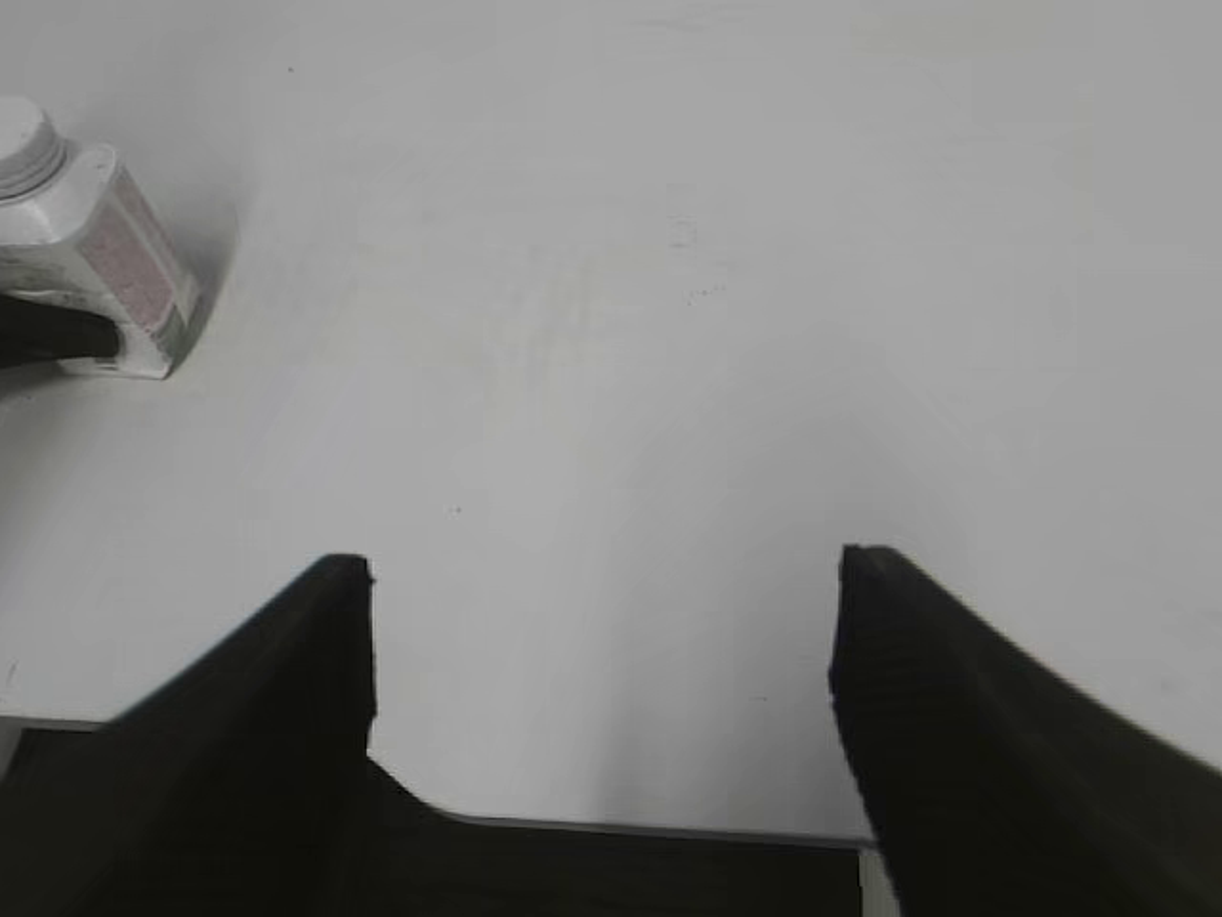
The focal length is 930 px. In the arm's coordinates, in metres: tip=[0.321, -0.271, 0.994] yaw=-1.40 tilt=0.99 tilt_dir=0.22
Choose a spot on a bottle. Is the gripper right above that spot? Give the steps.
Bottle: pixel (105, 258)
Where the gripper would land: (643, 865)
Error right in the image ~ -0.212 m
Error up in the image ~ 0.224 m
Image right, in the arm's axes = (cos(yaw), sin(yaw)) = (cos(-1.40), sin(-1.40)) = (0.170, -0.985)
Image up, in the arm's axes = (-sin(yaw), cos(yaw)) = (0.985, 0.170)
Move = error right * image right + error up * image up = -0.212 * (0.170, -0.985) + 0.224 * (0.985, 0.170) = (0.185, 0.247) m
Goal = tip + move = (0.321, -0.271) + (0.185, 0.247) = (0.506, -0.024) m
Distance to move = sqrt(0.185**2 + 0.247**2) = 0.309 m
Lined up (within 0.02 m)? 0.309 >= 0.02, so no
